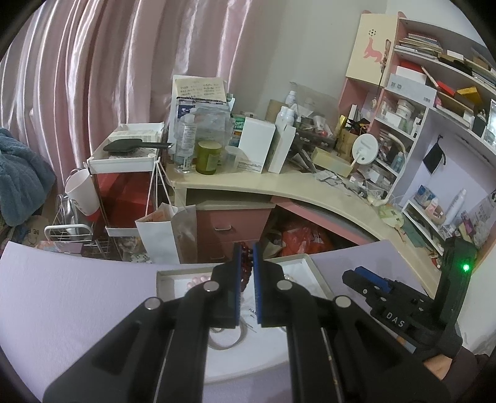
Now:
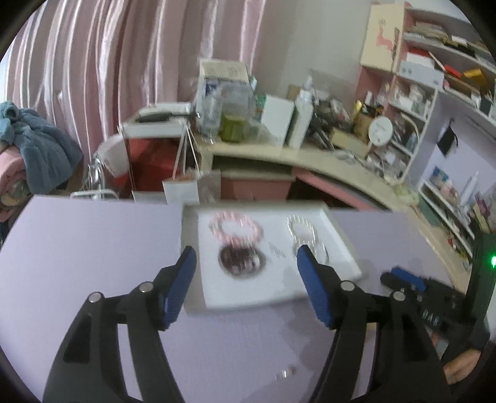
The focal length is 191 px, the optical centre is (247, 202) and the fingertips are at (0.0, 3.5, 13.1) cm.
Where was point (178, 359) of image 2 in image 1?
out of view
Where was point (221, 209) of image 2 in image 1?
[198, 274]
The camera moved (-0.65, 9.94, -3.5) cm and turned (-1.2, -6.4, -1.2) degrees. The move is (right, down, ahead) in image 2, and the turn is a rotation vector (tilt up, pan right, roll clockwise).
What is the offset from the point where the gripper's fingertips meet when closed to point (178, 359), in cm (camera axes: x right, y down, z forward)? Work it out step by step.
In image 1: out of view, so can't triangulate
Depth by eye: about 15.4 cm
Right of the camera: about -7.9 cm
Down from the camera: about 18.0 cm
Offset = (right, down, depth) - fingertips = (-7.9, 18.0, 15.4) - (0.0, 3.5, 13.1) = (-7.9, 14.5, 2.3) cm
Between the fingers? no
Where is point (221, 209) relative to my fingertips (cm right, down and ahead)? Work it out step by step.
In image 1: (198, 274)
Lens distortion: too large to triangulate
Depth by eye: about 35.1 cm
Right of the camera = (x - centre x) * depth / focal length = (221 - 247) * 35.1 / 191 = -4.8 cm
Down from the camera = (y - centre y) * depth / focal length = (209 - 202) * 35.1 / 191 = 1.3 cm
Offset = (right, down, depth) - fingertips = (-4.8, 1.3, 35.1) - (0.0, 3.5, 13.1) = (-4.8, -2.2, 22.0) cm
Between the fingers? no
